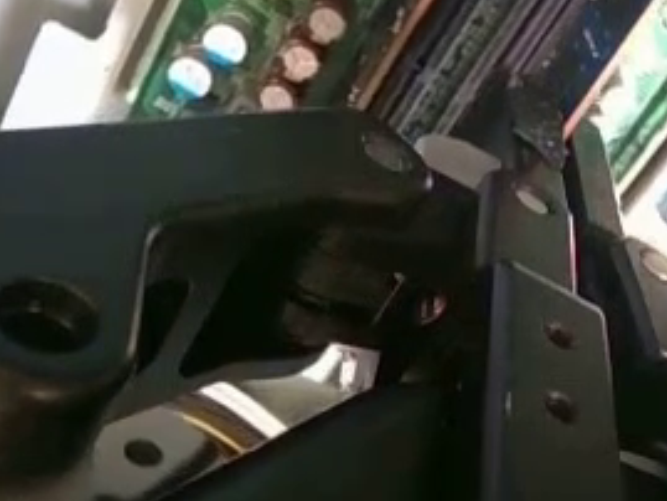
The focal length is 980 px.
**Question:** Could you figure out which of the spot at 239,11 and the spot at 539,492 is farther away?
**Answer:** the spot at 239,11

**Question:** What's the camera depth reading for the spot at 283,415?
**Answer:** That's 9.5 in.

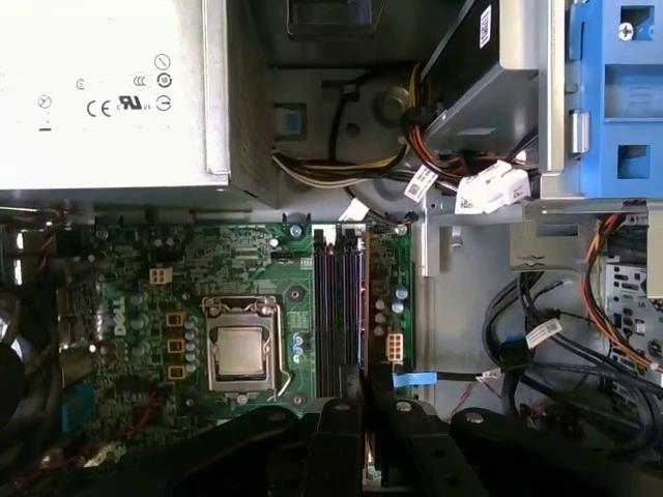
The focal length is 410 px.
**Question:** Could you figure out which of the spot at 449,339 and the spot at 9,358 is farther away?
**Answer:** the spot at 449,339

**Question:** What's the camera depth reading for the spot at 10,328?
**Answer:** That's 7.8 in.

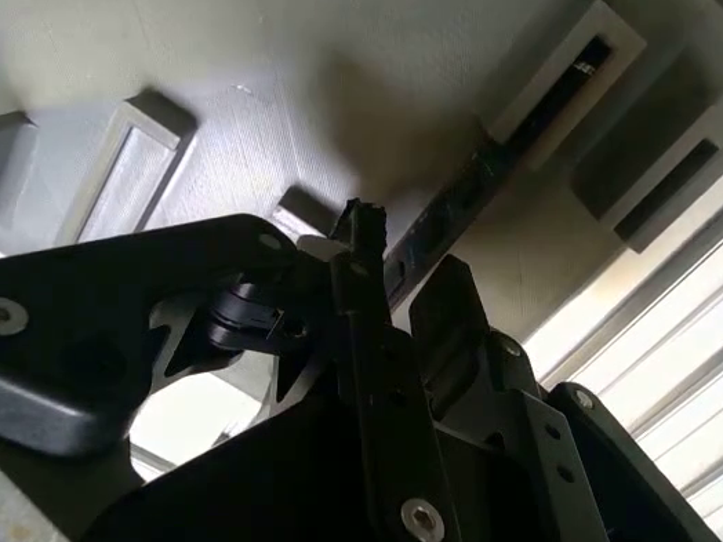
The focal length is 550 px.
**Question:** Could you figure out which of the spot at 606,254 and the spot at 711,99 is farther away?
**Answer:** the spot at 606,254

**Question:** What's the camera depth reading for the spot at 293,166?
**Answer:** That's 6.1 in.

